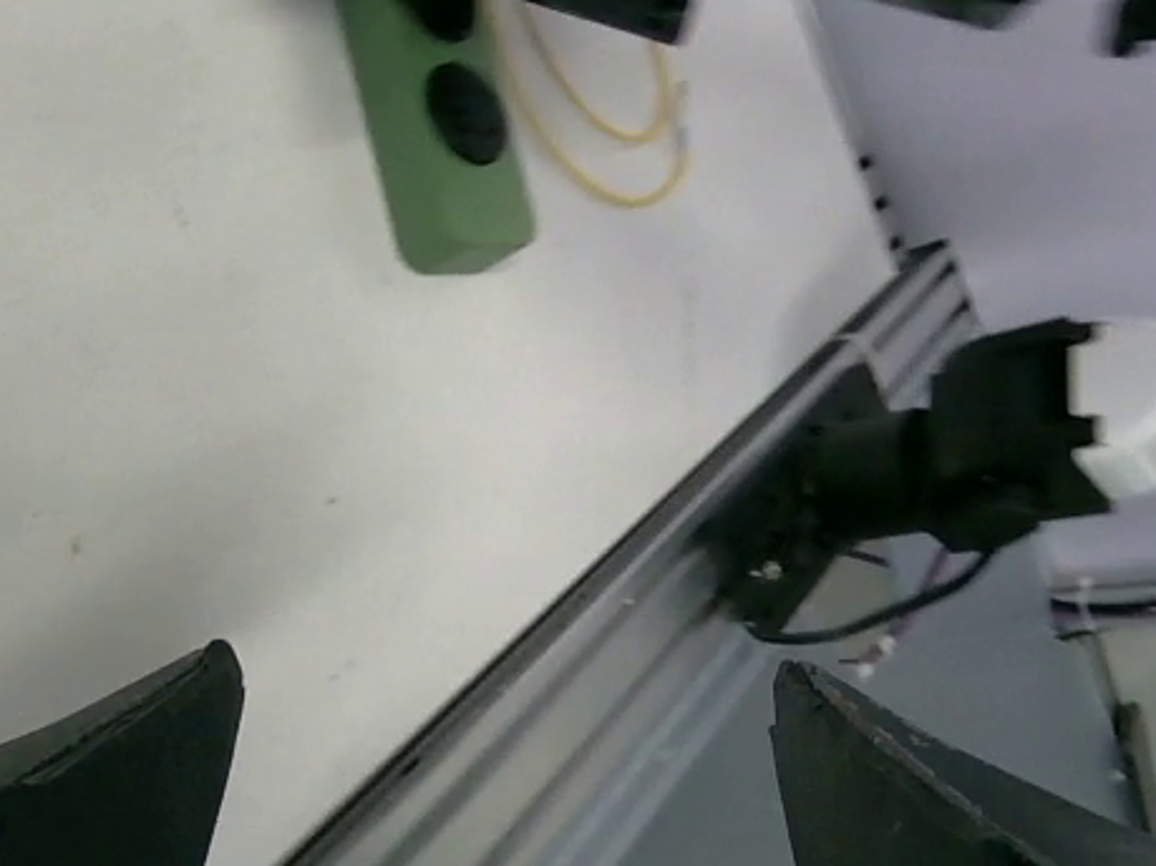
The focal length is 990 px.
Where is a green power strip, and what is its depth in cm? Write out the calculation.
Position in the image: (414, 31)
Opposite edges: (365, 120), (497, 87)
Apparent size = √((497 − 365)² + (120 − 87)²) = 136 px
Real size ≈ 4.9 cm
Distance = focal length × real size ÷ apparent size = 990 × 4.9 ÷ 136 = 35.7 cm
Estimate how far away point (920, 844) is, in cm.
9.1
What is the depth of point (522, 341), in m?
0.40
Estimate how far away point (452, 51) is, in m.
0.35
